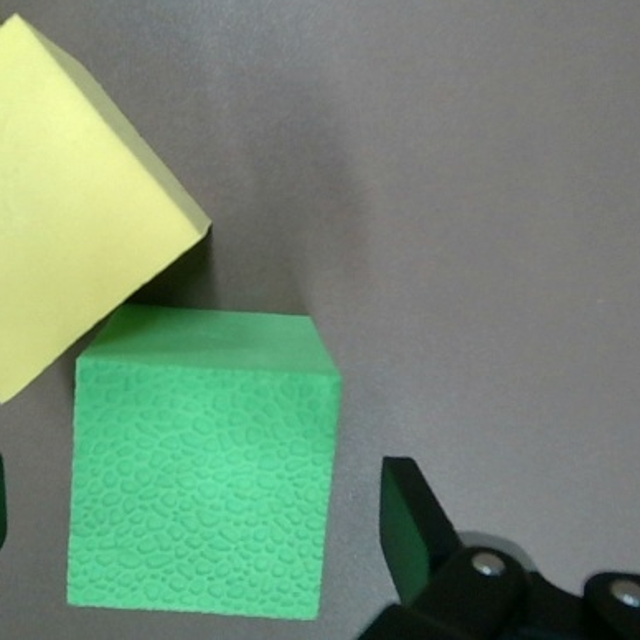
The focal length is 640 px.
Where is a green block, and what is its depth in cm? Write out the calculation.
Location: (203, 467)
Opposite edges: (73, 453), (331, 470)
Apparent span = √((331 - 73)² + (470 - 453)²) = 259 px
Actual span ≈ 5.9 cm
Distance = focal length · actual span / apparent span = 640 · 5.9 / 259 = 14.6 cm
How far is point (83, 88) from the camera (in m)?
0.143
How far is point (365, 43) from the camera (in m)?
0.193
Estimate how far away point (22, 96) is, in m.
0.136
